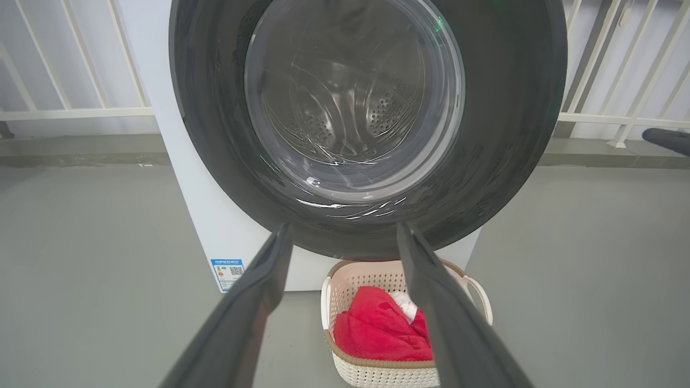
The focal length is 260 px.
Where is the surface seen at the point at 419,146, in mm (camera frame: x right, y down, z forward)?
(129, -107, 460)

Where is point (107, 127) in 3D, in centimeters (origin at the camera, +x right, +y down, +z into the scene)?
(-106.7, -35.4, 112.2)

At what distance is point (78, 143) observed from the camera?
108.2 centimetres

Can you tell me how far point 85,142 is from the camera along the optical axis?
109.3 centimetres

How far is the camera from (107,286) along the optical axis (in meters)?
0.585

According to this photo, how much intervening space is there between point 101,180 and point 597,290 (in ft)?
5.442

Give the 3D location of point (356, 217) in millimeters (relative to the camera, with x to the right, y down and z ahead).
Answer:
(20, 19, 485)

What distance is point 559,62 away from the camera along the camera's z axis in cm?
31.8

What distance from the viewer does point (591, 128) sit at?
1.277m

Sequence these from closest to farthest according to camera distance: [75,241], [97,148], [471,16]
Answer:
[471,16], [75,241], [97,148]

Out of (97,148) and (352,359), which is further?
(97,148)

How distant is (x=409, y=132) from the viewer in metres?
0.458

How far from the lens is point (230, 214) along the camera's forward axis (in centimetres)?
48.8

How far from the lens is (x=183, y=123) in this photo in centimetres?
39.2

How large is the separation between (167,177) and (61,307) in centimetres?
56.6

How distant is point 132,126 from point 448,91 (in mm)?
1333

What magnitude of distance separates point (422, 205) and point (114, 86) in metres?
1.258

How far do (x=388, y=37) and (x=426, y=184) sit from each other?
242 millimetres

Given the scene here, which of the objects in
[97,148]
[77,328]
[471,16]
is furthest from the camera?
[97,148]

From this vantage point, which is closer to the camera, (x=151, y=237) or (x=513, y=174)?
(x=513, y=174)

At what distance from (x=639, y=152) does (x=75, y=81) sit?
8.388 ft

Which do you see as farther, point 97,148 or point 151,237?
point 97,148

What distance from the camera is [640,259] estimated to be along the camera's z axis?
0.845 meters
